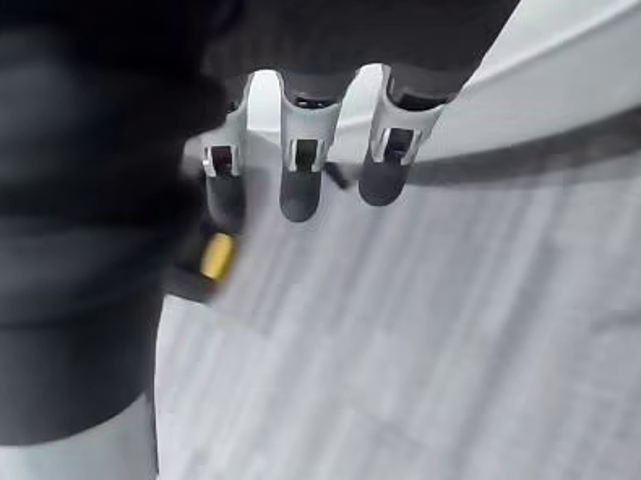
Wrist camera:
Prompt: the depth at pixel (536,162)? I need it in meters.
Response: 0.851 m

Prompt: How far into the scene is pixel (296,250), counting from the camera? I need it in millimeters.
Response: 1189 mm

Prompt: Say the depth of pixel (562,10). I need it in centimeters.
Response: 47.2 cm

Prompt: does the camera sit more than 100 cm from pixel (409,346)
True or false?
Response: False

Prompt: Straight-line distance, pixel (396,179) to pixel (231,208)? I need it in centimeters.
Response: 5.1 cm

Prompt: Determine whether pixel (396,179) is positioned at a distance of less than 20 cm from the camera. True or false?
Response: True

